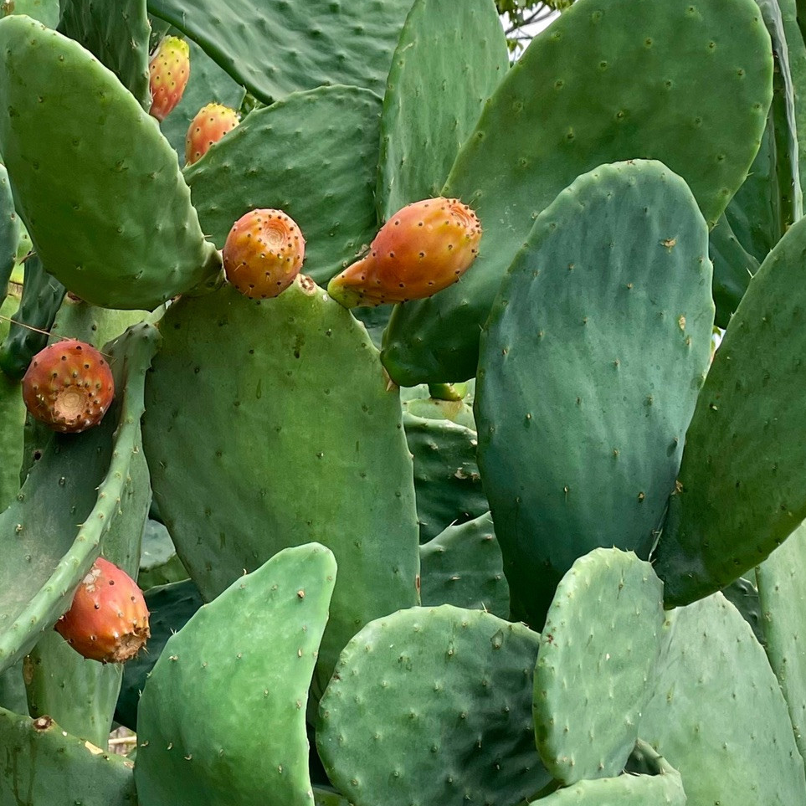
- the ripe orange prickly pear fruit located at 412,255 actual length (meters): 0.1
